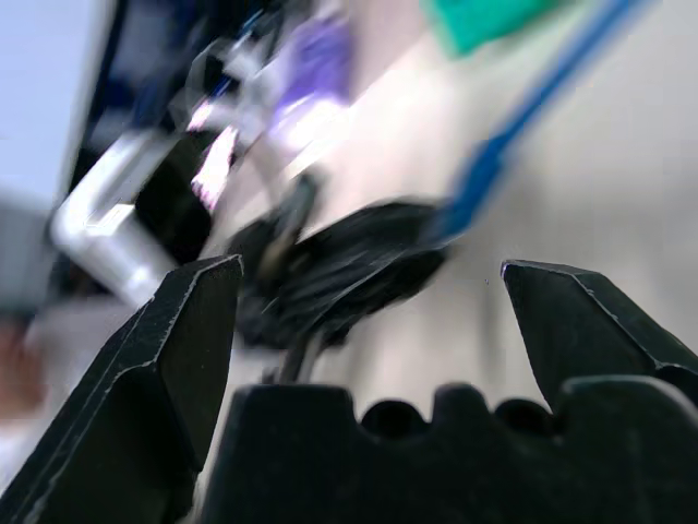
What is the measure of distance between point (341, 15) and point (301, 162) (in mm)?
198

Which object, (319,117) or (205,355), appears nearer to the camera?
(205,355)

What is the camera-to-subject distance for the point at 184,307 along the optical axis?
69 millimetres

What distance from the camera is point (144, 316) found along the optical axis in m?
0.067

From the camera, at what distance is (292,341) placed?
17.1 cm

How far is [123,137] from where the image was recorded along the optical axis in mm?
165

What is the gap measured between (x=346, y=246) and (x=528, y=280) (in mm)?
71

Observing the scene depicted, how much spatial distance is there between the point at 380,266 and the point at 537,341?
5.9 centimetres

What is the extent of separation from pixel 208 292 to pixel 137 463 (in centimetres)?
3.1

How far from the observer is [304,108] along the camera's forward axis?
1.398ft

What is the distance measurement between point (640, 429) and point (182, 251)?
0.150 m

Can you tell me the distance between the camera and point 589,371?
72 mm

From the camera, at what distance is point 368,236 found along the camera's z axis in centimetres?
14.7

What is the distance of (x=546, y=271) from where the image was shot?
0.283 feet

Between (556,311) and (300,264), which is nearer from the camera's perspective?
(556,311)

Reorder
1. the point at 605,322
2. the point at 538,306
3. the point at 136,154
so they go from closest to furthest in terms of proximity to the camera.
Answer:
the point at 605,322
the point at 538,306
the point at 136,154

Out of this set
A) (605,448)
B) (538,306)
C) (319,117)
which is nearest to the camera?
(605,448)

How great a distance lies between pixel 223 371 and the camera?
86 millimetres

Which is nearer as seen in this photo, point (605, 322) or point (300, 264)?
point (605, 322)

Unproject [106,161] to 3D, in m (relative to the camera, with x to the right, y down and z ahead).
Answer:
(-0.084, -0.036, 0.153)

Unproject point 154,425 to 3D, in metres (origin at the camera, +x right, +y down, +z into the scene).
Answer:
(-0.028, 0.024, 0.063)

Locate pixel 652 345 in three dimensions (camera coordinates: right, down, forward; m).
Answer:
(0.044, 0.012, 0.060)

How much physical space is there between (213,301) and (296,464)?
0.044m
